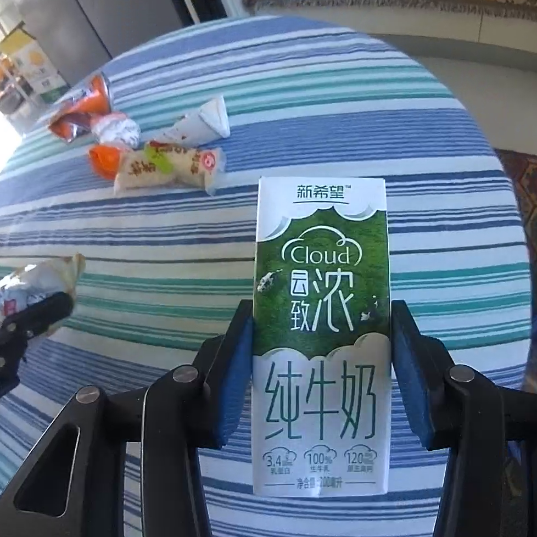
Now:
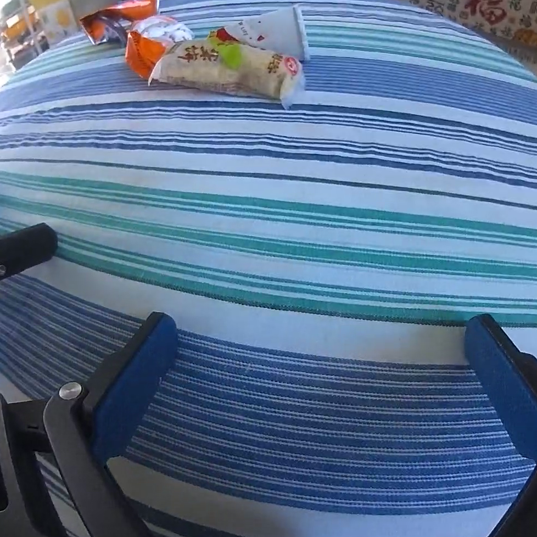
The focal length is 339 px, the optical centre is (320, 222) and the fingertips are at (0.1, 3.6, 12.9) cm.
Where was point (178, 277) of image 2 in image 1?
[163, 338]
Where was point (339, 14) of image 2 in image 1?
[259, 61]
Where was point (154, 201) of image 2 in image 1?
[141, 288]
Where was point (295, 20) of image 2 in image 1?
[204, 118]
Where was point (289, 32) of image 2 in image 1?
[202, 128]
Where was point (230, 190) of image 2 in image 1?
[183, 274]
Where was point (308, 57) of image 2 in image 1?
[228, 132]
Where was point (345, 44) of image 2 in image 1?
[260, 104]
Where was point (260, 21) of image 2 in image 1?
[179, 126]
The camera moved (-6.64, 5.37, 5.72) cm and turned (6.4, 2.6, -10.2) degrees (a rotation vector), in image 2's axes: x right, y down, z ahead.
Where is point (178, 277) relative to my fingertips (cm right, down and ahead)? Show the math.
In image 1: (163, 338)
Lens distortion: too large to triangulate
Depth ≈ 11.8 cm
Right of the camera ≈ -5.3 cm
Down from the camera ≈ 2.1 cm
Offset = (right, down, depth) - fingertips = (-5.3, 2.1, 11.8) - (0.1, 3.6, 12.9) = (-5.4, -1.5, -1.1) cm
Between the fingers? no
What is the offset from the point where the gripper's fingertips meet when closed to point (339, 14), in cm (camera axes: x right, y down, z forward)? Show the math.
In image 1: (259, 61)
Lens distortion: too large to triangulate
Depth ≈ 26.6 cm
Right of the camera ≈ 1.7 cm
Down from the camera ≈ -18.9 cm
Offset = (right, down, depth) - fingertips = (1.7, -18.9, 26.6) - (0.1, 3.6, 12.9) = (1.6, -22.5, 13.7) cm
Between the fingers? no
